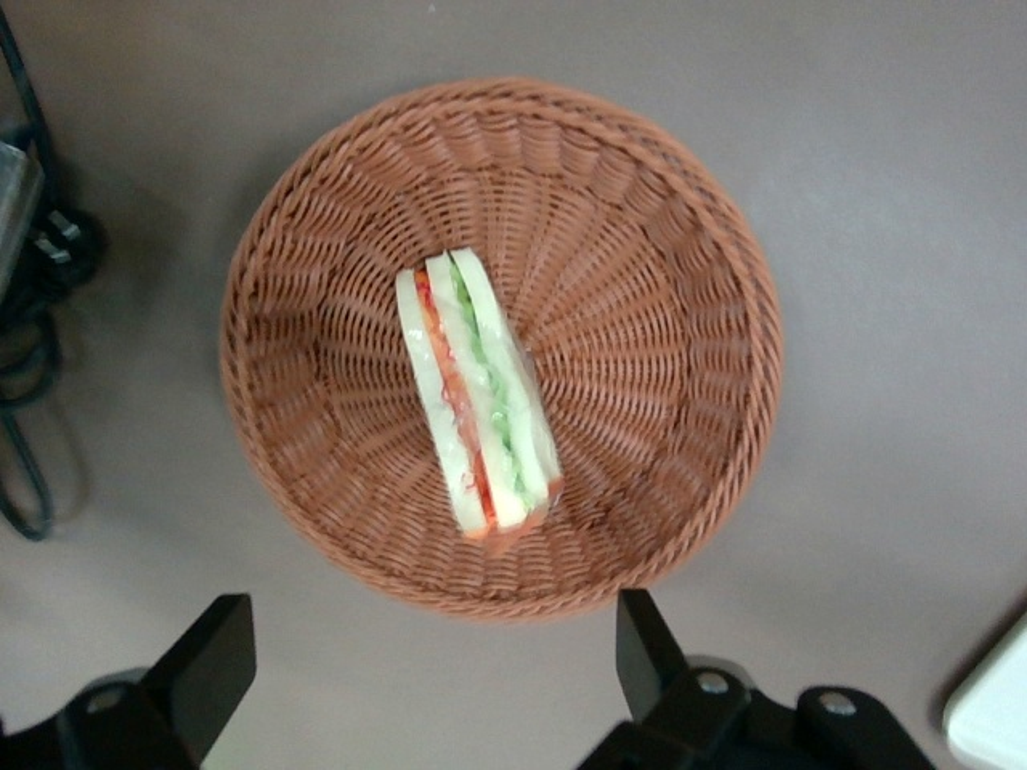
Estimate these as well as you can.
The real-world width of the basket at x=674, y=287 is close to 29 centimetres.
